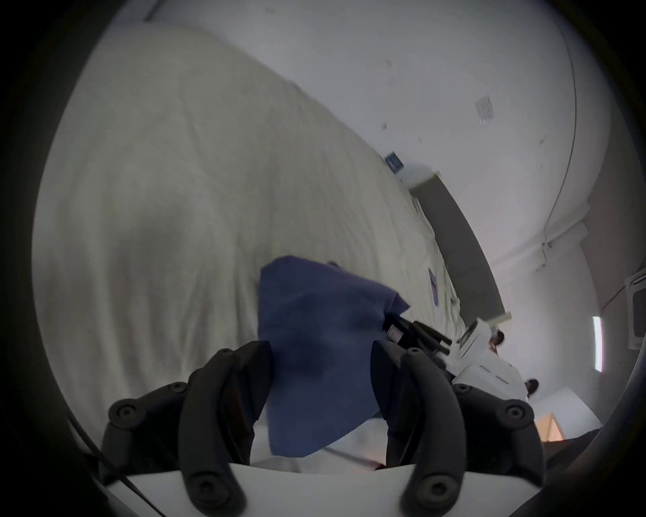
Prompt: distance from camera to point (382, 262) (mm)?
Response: 342 mm from the camera.

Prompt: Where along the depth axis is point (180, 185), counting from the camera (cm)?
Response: Close to 11.2 cm.

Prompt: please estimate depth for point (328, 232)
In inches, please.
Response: About 9.5 in.

